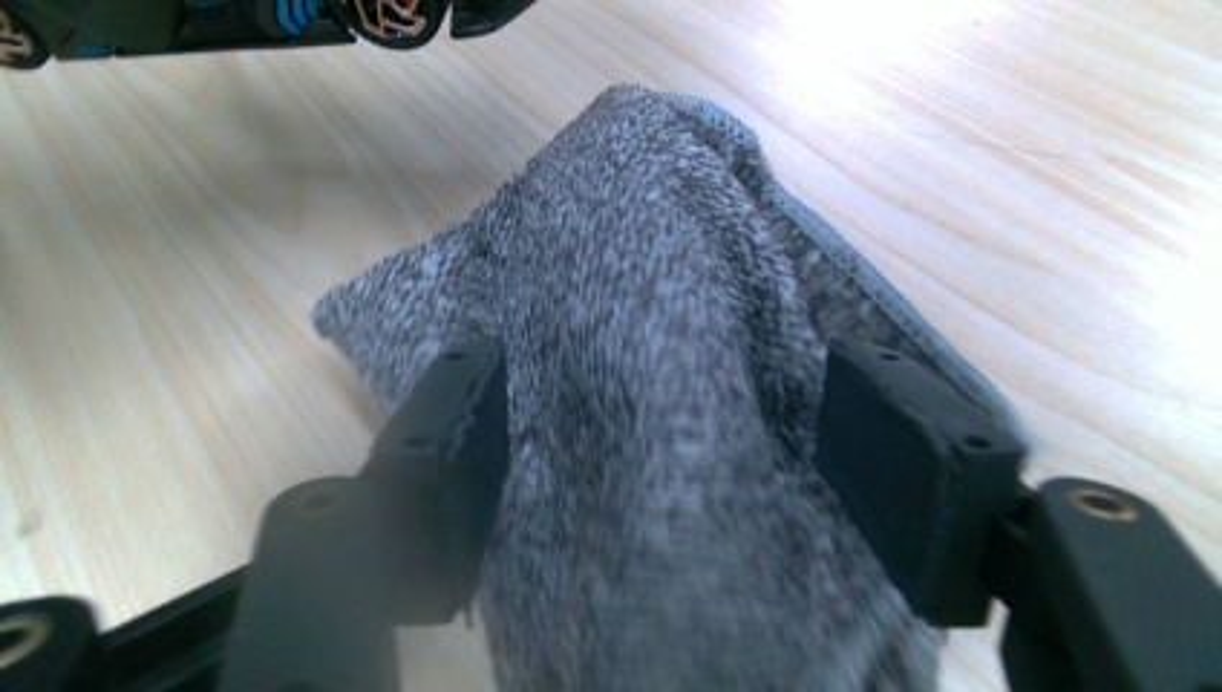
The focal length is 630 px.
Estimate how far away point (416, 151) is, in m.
0.197
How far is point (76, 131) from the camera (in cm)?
21.4
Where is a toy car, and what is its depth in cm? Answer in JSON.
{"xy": [73, 30], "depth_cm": 12.4}
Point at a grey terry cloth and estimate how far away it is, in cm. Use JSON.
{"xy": [681, 575], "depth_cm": 9.3}
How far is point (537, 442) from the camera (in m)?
0.119
